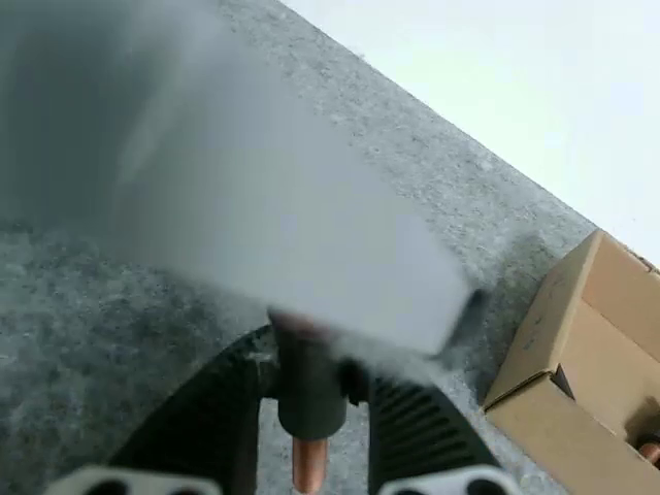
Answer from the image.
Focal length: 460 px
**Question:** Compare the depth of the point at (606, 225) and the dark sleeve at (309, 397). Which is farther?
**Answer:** the point at (606, 225)

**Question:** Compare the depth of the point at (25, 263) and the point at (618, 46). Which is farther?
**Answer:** the point at (618, 46)

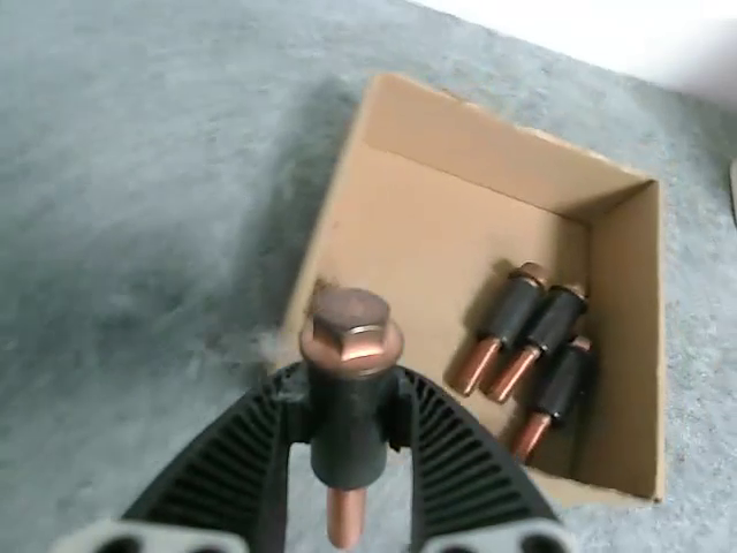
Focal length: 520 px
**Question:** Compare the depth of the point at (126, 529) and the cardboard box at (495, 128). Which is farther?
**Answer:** the cardboard box at (495, 128)

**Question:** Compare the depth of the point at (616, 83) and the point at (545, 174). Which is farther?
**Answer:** the point at (616, 83)

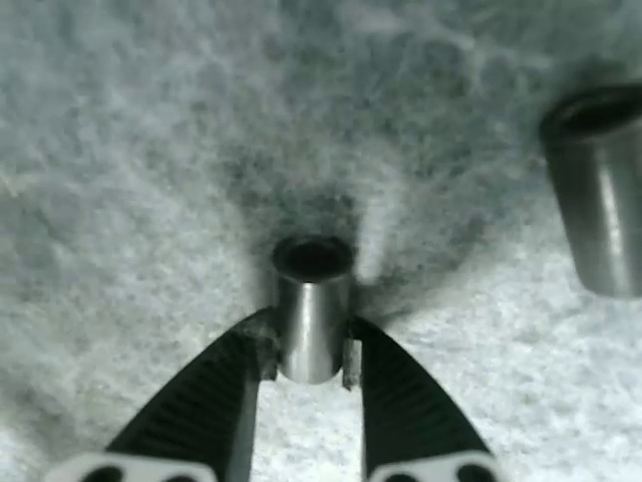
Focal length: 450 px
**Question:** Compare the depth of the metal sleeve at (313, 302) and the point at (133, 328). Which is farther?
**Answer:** the point at (133, 328)

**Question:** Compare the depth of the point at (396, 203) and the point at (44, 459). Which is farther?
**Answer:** the point at (44, 459)

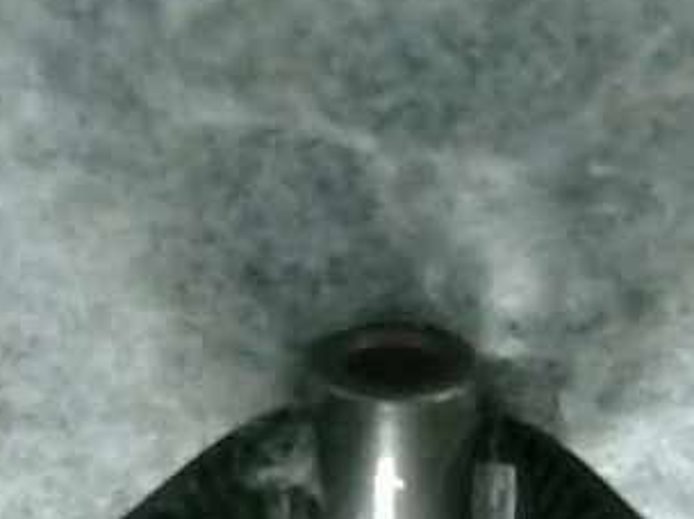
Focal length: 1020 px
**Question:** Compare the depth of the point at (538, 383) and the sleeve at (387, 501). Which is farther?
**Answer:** the point at (538, 383)

